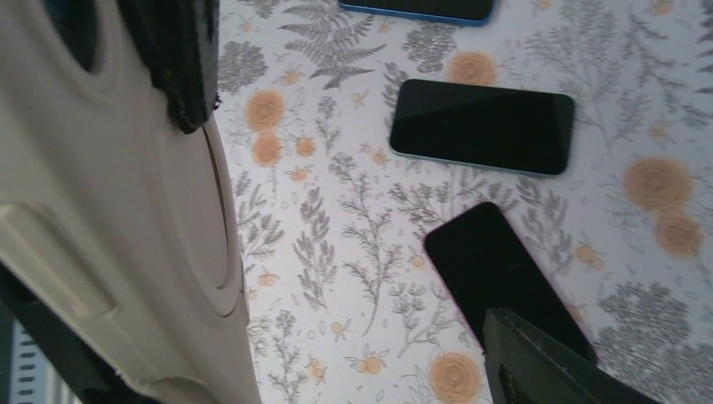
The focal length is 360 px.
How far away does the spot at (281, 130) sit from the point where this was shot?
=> 34.5 centimetres
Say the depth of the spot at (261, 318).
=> 31.9 centimetres
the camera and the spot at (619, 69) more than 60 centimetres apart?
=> no
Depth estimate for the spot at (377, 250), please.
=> 31.1 centimetres
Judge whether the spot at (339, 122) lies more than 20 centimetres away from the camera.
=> yes
